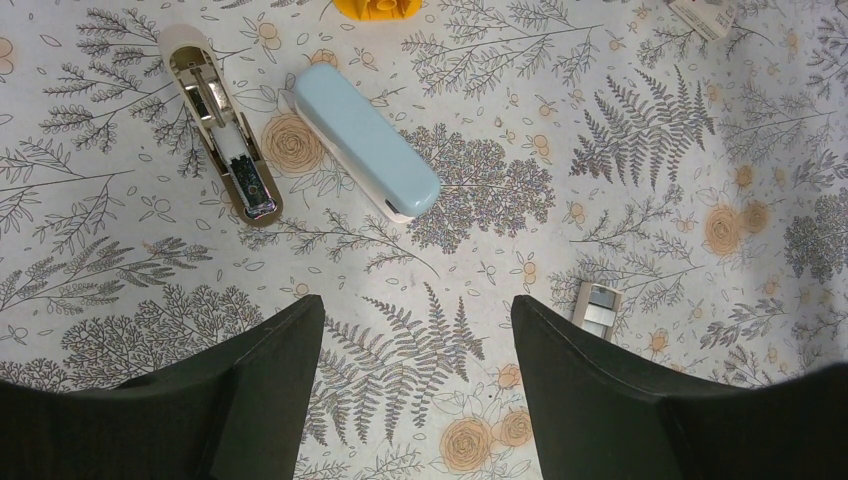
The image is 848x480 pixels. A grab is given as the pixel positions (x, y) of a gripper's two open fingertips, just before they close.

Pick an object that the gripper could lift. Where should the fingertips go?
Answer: [[152, 125], [262, 67]]

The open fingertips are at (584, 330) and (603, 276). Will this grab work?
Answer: Yes

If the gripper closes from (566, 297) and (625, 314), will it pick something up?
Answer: Yes

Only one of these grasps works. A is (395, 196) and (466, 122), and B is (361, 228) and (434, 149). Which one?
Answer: B

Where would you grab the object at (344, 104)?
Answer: [[320, 175], [395, 112]]

